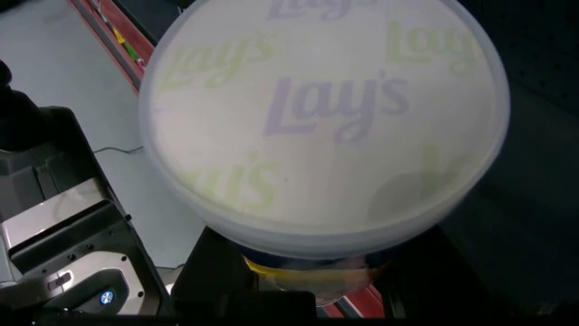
Q1. Depth estimate for the point at (20, 288), please.
A1. 41.0 cm.

Q2. Depth estimate for the point at (140, 289), please.
A2. 40.2 cm.

Q3. Depth estimate for the point at (133, 181), please.
A3. 134.8 cm.

Q4. Depth estimate for the point at (42, 254), please.
A4. 44.0 cm.

Q5. Depth estimate for the point at (81, 217), please.
A5. 46.4 cm.

Q6. Depth estimate for the point at (80, 198), please.
A6. 47.4 cm.

